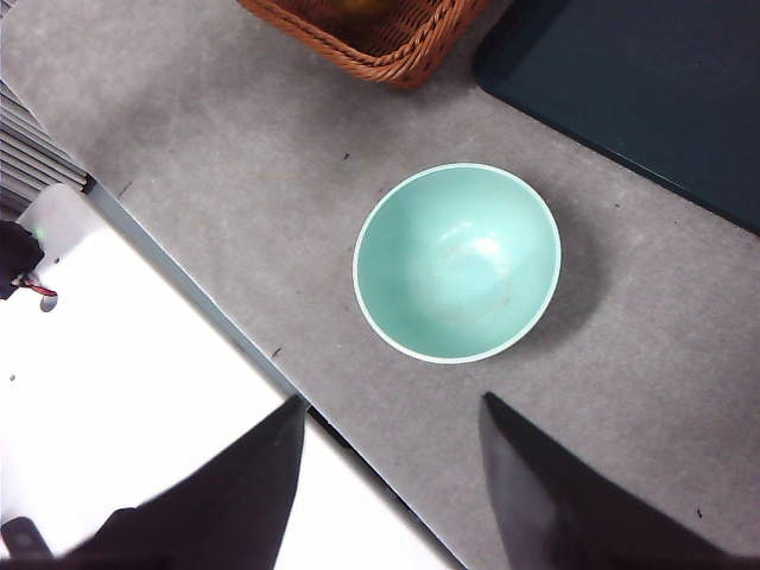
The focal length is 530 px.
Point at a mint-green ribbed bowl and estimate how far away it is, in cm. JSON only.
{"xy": [457, 263], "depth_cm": 36.1}
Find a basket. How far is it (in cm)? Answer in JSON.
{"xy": [380, 36], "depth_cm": 43.4}
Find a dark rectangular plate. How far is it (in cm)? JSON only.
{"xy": [641, 96], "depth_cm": 35.2}
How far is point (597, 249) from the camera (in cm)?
33.8
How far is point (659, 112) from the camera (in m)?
0.346
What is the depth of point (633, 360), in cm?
31.3
